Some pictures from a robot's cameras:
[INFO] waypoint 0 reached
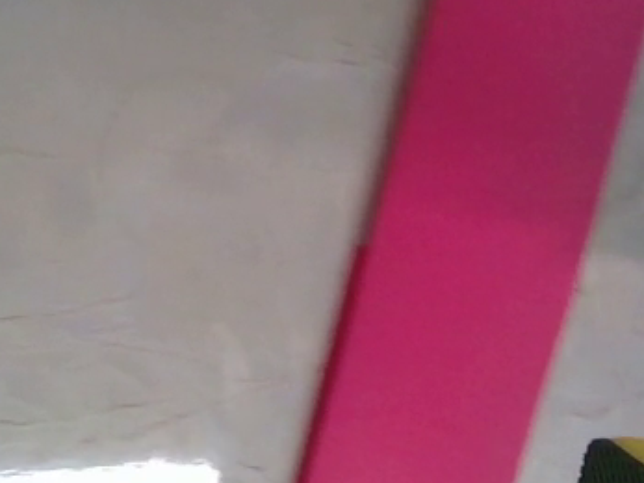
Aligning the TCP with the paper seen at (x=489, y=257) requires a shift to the right.
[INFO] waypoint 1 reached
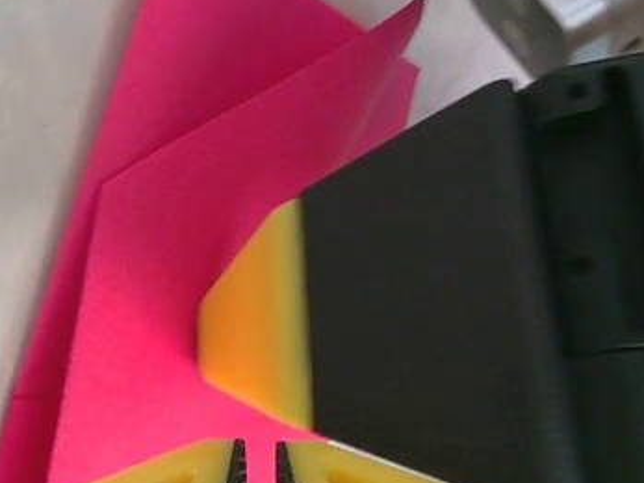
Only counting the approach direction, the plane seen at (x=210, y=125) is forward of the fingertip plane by 7.1 centimetres.
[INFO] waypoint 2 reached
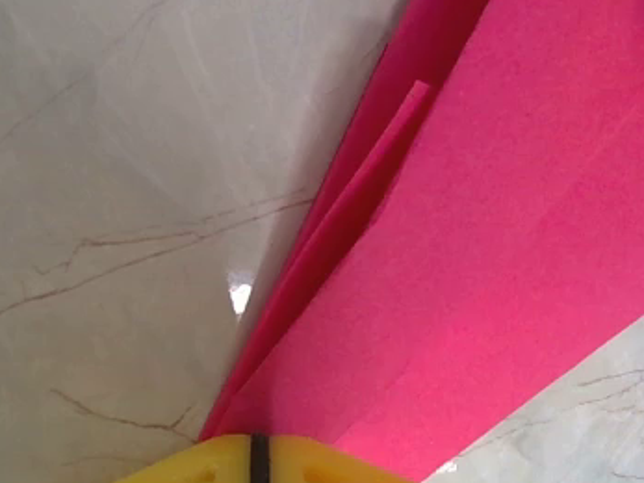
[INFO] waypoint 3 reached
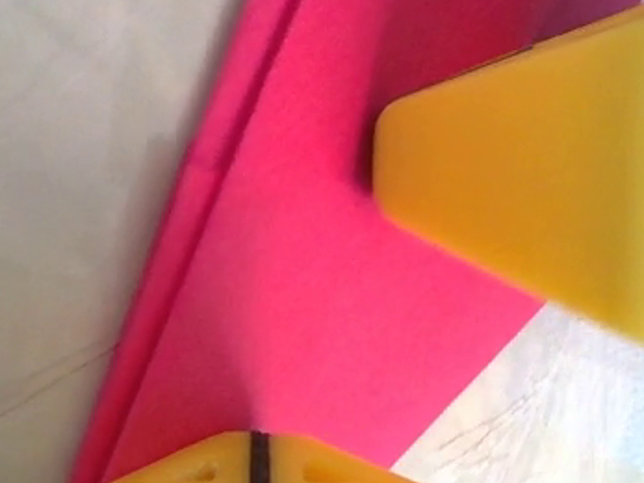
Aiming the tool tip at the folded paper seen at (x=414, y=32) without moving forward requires 2.1 centimetres right and 5.0 centimetres up.
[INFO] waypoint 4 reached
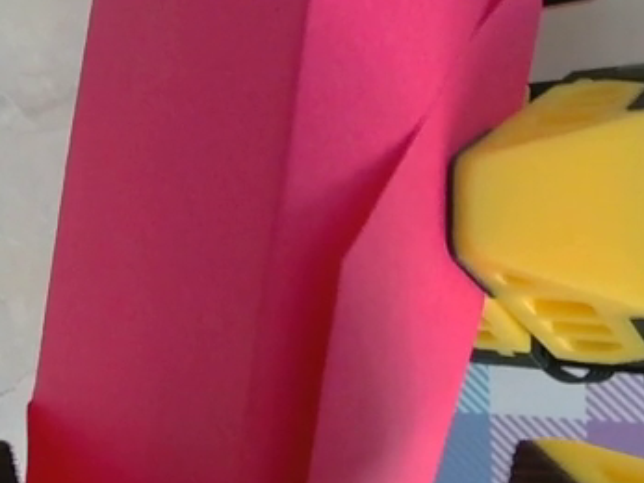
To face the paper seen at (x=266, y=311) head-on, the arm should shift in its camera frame up.
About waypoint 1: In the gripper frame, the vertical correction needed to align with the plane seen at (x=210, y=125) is 2.1 centimetres up.
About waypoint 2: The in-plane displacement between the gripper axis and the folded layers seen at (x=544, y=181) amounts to 3.9 centimetres right and 3.2 centimetres up.
